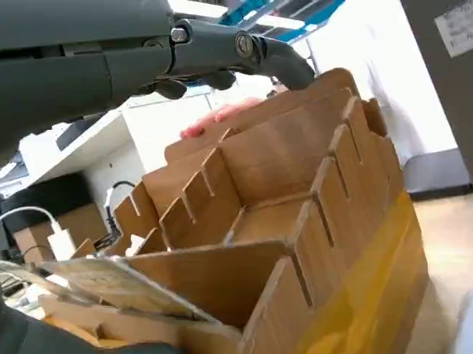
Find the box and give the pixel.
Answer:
(272, 170)

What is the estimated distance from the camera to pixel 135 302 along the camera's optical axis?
111 mm

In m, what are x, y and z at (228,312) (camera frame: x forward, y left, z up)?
(0.128, 0.003, -0.055)

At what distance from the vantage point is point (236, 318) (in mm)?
126

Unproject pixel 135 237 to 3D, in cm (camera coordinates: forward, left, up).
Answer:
(23.8, 7.8, -4.6)

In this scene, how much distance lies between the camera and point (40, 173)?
2.710ft

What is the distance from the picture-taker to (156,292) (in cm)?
9.2

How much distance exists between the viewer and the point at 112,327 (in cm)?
13.7

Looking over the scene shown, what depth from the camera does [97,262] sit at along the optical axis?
3.39 inches

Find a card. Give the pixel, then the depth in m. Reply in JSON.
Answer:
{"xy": [117, 283], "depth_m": 0.097}

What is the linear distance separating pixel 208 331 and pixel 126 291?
0.098ft

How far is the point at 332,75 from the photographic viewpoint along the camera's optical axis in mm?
186

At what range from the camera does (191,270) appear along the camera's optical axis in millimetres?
133
